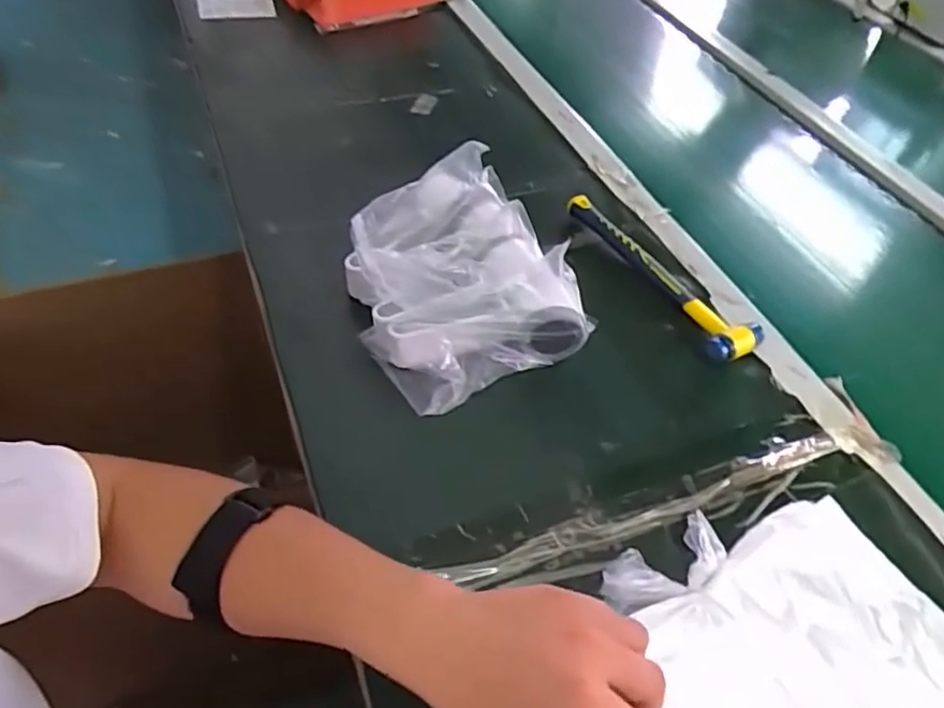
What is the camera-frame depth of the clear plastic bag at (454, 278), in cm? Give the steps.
Edge pixels: (438, 160), (562, 361)
Physical size across the line of sight ≈ 21.3 cm
Size in pixels = √((562 − 438)² + (361 − 160)²) = 236 px
Focal length ≈ 690 px
Depth = focal length × physical size / size in pixels = 690 × 21.3 / 236 = 62.3 cm
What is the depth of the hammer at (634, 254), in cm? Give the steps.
Edge pixels: (565, 205), (756, 347)
Physical size across the line of sight ≈ 23.3 cm
Size in pixels = √((756 − 565)² + (347 − 205)²) = 238 px
Depth = focal length × physical size / size in pixels = 690 × 23.3 / 238 = 67.6 cm
